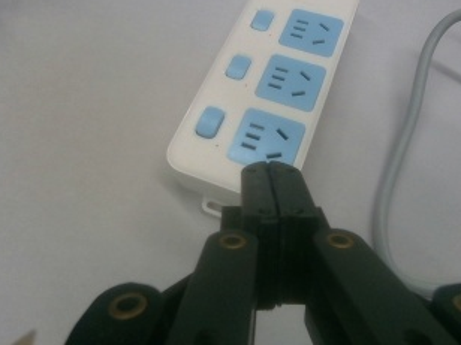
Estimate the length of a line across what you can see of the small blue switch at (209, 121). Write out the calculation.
True span ~ 1.9 cm
Edge pixels: (202, 137), (217, 107)
Apparent span = sqrt((217 - 202)**2 + (137 - 107)**2) = 34 px
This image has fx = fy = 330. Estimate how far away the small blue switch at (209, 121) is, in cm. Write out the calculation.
Distance from the camera = focal length * true span / apparent span = 330 * 1.9 / 34 = 18.4 cm
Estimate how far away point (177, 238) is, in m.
0.18
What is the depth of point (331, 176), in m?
0.19
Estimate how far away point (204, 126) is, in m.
0.17
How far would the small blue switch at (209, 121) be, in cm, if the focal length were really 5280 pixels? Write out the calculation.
Distance from the camera = focal length * true span / apparent span = 5280 * 1.9 / 34 = 295.1 cm
